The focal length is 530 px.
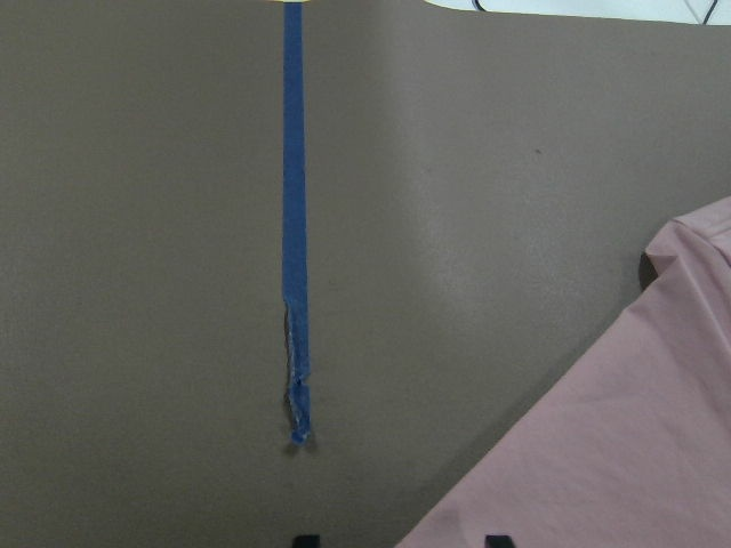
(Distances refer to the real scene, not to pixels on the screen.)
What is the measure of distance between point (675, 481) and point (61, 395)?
215 millimetres

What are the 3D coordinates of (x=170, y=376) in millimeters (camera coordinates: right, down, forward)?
(-69, 35, 188)

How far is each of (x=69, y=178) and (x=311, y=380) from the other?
0.140 m

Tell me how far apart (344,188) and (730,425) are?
7.10 inches

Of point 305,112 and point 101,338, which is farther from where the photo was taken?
point 305,112

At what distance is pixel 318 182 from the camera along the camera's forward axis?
0.791ft

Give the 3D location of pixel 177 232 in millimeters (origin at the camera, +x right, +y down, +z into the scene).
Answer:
(-78, -19, 220)

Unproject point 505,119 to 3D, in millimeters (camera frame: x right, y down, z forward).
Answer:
(72, -82, 276)

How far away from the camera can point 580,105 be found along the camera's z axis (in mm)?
288

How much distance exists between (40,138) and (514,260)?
21.9 centimetres

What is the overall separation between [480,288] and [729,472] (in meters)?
0.110

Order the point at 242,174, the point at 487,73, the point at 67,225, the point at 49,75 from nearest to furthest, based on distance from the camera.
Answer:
the point at 67,225 → the point at 242,174 → the point at 49,75 → the point at 487,73

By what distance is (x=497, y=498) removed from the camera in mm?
176

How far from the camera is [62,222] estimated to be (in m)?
0.217

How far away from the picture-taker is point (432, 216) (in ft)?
0.778

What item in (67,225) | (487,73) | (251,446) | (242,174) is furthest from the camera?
(487,73)

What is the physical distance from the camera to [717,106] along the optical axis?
0.300 m

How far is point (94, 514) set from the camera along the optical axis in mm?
163

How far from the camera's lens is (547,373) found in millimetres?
203

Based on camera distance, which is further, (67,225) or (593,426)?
(67,225)

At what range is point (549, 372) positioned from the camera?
0.204 m

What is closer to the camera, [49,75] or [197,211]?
[197,211]

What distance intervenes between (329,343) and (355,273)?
33 millimetres
